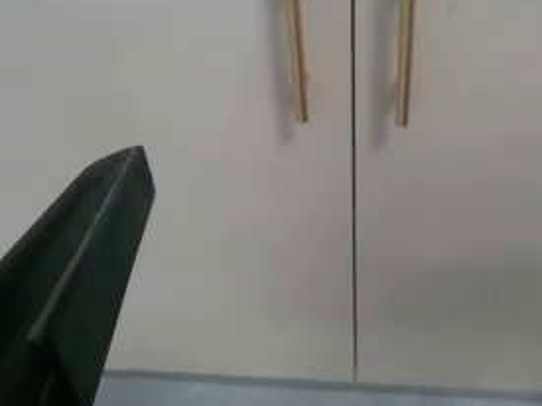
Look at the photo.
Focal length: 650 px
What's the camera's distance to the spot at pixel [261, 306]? ~68.0 centimeters
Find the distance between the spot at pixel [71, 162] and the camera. ~56.2 centimeters
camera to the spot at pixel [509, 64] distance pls ~44.9 centimeters
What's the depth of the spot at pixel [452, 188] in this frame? ~54.1 centimeters
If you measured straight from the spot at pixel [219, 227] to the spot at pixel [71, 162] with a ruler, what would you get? ~13.7 centimeters
